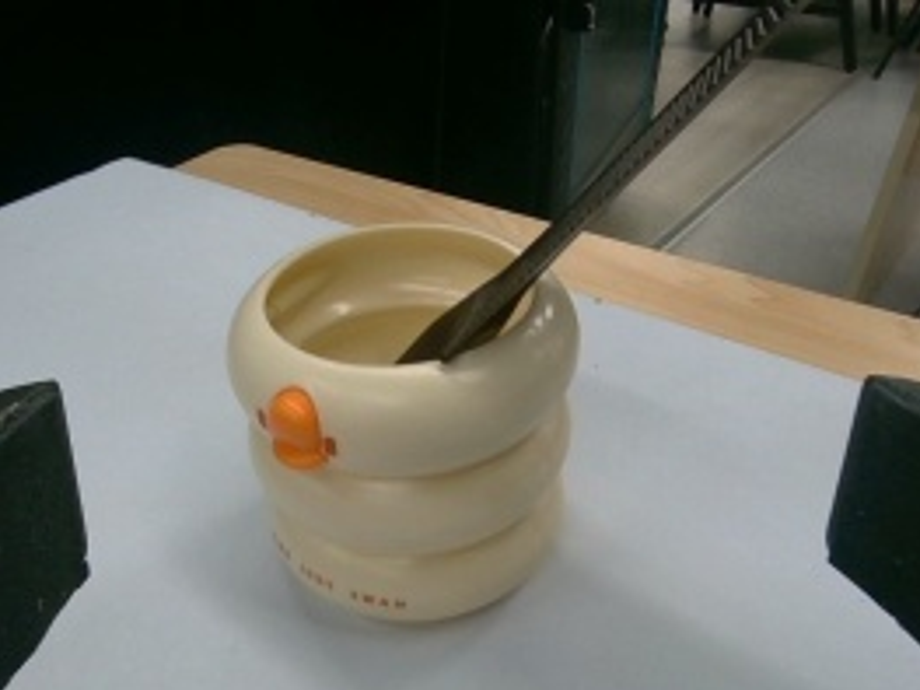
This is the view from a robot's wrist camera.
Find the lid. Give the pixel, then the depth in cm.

no lid in this image

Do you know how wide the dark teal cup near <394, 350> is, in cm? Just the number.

no dark teal cup in this image

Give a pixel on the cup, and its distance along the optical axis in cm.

<404, 436>, 19.2 cm

